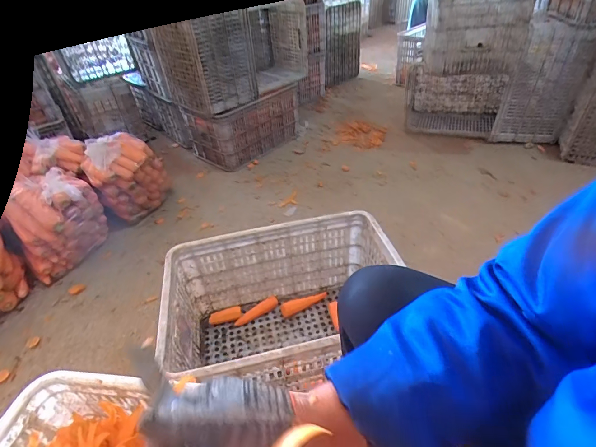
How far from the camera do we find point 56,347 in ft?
3.354

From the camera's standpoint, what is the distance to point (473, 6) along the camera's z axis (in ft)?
3.606

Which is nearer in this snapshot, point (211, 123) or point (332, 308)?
point (332, 308)

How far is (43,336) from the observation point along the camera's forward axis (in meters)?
1.049

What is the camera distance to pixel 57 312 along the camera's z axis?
1111 mm

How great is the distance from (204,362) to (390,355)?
0.740m

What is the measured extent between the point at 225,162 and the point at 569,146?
1576mm

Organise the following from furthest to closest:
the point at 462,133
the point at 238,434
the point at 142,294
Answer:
the point at 462,133, the point at 142,294, the point at 238,434

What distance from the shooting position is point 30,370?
98.3cm

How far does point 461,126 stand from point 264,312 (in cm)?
147.1

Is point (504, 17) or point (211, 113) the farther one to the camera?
point (211, 113)

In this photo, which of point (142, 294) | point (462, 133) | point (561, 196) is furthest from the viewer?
point (462, 133)

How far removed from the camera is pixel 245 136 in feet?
5.946

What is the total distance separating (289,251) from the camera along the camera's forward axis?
3.131ft

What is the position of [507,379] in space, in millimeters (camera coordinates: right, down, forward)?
(172, 127, 283)

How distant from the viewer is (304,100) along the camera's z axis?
2.695 metres

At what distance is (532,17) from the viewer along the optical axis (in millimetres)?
1227

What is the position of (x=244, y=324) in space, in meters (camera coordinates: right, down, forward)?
(-0.155, 0.290, 0.989)

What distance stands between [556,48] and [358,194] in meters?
0.926

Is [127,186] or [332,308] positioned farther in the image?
[127,186]

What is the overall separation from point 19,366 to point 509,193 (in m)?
1.838

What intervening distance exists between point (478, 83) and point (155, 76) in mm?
1812

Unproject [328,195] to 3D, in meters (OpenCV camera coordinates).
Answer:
(0.139, -0.128, 1.571)
